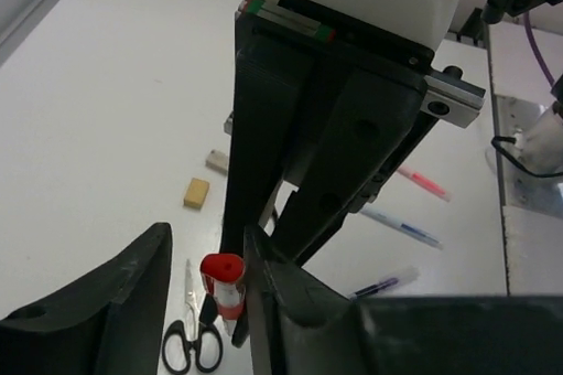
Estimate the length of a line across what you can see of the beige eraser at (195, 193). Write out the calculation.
Real size ≈ 3.5 cm
Endpoints: (191, 207), (201, 179)
Size in the image = sqrt((201 - 191)^2 + (207 - 179)^2) = 30 px
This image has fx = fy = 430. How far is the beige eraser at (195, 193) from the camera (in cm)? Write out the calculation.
Depth = focal length * real size / size in the image = 430 * 3.5 / 30 = 50.2 cm
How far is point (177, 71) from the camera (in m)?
0.623
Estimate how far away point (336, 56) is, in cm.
12.2
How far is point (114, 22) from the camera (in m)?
0.673
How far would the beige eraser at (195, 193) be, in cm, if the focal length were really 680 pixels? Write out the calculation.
Depth = focal length * real size / size in the image = 680 * 3.5 / 30 = 79.3 cm
